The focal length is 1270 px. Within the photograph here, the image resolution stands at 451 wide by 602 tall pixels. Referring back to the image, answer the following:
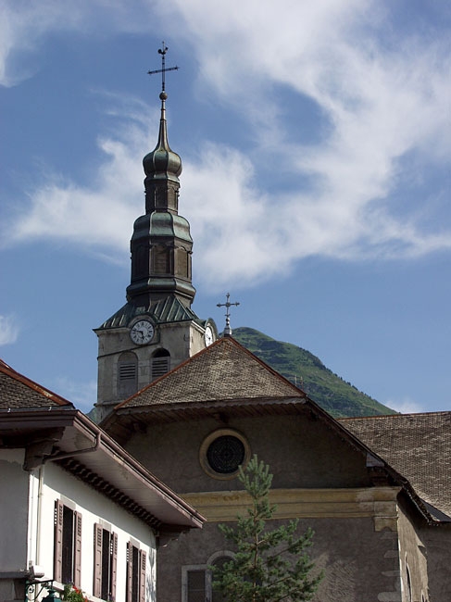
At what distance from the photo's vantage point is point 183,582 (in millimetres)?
32062

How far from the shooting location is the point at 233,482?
107ft

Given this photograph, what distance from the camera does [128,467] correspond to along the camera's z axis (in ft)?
68.7

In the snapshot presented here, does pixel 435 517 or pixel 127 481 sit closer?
pixel 127 481

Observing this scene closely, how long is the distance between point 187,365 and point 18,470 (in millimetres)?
16625

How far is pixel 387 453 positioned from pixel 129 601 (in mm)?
17028

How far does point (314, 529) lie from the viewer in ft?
105

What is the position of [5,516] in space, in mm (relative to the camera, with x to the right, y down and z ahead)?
(-3096, 3024, 17875)

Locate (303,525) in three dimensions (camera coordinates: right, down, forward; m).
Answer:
(1.96, 5.65, 32.00)

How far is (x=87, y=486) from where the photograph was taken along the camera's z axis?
21.2 metres

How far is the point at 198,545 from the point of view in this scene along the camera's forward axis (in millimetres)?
32344

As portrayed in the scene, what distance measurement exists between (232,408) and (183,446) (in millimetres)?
1870

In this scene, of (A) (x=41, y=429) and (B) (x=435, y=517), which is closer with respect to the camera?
(A) (x=41, y=429)

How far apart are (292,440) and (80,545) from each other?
12.8 m

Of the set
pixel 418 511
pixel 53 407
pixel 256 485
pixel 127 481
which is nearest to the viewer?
pixel 53 407

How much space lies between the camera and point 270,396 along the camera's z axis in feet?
104

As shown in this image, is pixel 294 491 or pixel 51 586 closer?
pixel 51 586

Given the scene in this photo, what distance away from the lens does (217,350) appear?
115ft

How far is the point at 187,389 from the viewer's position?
33188mm

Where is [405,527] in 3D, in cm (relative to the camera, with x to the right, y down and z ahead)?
(467, 589, 3309)

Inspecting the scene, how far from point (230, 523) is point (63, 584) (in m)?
13.3

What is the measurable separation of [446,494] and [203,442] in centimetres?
846

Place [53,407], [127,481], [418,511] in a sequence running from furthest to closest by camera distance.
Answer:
[418,511] → [127,481] → [53,407]
